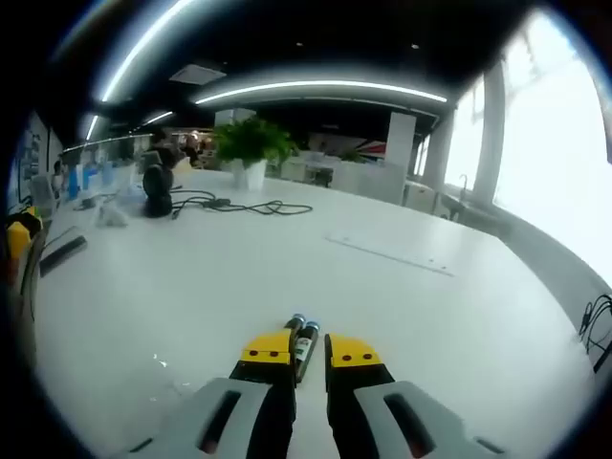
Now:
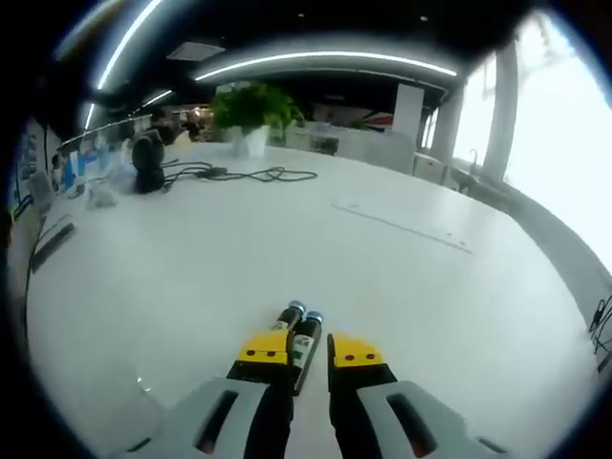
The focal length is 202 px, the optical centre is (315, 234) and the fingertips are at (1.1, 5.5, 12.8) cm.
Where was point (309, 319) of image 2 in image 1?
[308, 327]
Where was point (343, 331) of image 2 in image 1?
[339, 333]
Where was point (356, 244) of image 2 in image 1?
[347, 271]
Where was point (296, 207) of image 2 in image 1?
[295, 239]
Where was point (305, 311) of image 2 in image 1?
[305, 321]
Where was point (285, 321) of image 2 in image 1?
[289, 327]
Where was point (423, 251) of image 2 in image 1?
[413, 278]
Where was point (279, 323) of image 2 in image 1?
[285, 329]
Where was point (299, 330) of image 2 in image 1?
[302, 334]
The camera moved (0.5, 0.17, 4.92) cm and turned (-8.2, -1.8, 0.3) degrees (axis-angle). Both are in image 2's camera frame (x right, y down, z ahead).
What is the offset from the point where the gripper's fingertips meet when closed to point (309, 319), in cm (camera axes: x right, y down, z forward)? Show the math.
Same point in image 1: (308, 327)
Lens distortion: too large to triangulate
Estimated depth ≈ 14.5 cm
Right of the camera ≈ -0.5 cm
Down from the camera ≈ 6.6 cm
From the fingertips = (right, down, depth) − fingertips = (-0.5, 6.6, 14.5) − (1.1, 5.5, 12.8) = (-1.6, 1.1, 1.7) cm
Between the fingers? no
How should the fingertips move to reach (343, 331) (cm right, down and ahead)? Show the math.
Same point in image 1: (339, 333)
Lens distortion: too large to triangulate
Estimated depth ≈ 15.5 cm
Right of the camera ≈ 2.4 cm
Down from the camera ≈ 8.2 cm
From the fingertips = (right, down, depth) − fingertips = (2.4, 8.2, 15.5) − (1.1, 5.5, 12.8) = (1.3, 2.7, 2.7) cm
Between the fingers? no
